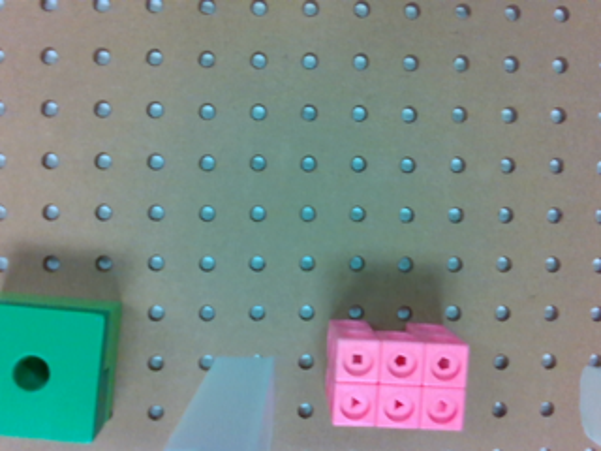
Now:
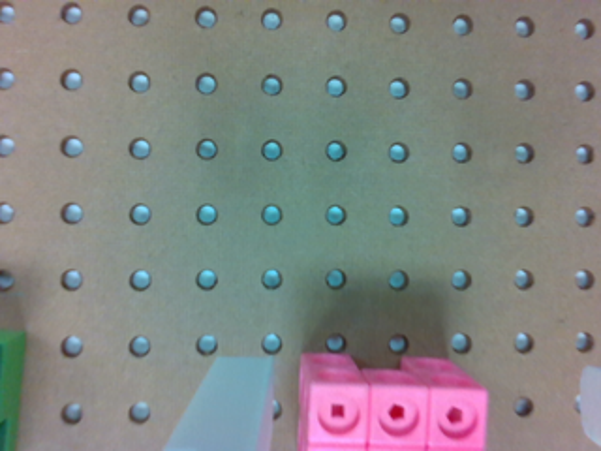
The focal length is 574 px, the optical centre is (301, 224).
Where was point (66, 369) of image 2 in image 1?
[152, 329]
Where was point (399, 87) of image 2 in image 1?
[409, 113]
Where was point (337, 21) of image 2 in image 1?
[361, 61]
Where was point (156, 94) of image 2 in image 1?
[220, 121]
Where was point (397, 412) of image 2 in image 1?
[401, 360]
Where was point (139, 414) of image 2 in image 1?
[206, 363]
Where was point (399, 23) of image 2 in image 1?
[410, 62]
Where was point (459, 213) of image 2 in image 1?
[454, 212]
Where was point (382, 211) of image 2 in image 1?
[393, 211]
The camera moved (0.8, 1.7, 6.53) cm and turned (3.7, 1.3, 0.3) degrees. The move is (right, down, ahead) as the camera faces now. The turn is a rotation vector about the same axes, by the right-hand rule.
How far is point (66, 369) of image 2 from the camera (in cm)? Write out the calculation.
Match in image 1: (152, 329)
Lens distortion: small
With the camera's turn undone = (152, 329) rotated by (-3.7, -1.3, -0.3) degrees = (136, 369)
Shift in x = 136 - 66 = 70 px
Pixels from centre = 136 - 301 = -165 px
Depth = (focal length * move right - pixels from centre * move ahead) / shift = (574 * 0.8 - (-165) * 6.53) / 70 = (459.2 - (-1077.45)) / 70 = 1536.65 / 70 = 22.0 cm
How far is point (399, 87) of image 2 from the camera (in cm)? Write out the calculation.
Match in image 1: (409, 113)
Lens distortion: small
With the camera's turn undone = (409, 113) rotated by (-3.7, -1.3, -0.3) degrees = (394, 151)
Shift in y = 151 - 87 = 64 px
Pixels from centre = 151 - 224 = -73 px
Depth = (focal length * move down - pixels from centre * move ahead) / shift = (574 * 1.7 - (-73) * 6.53) / 64 = (975.8 - (-476.69)) / 64 = 1452.49 / 64 = 22.7 cm
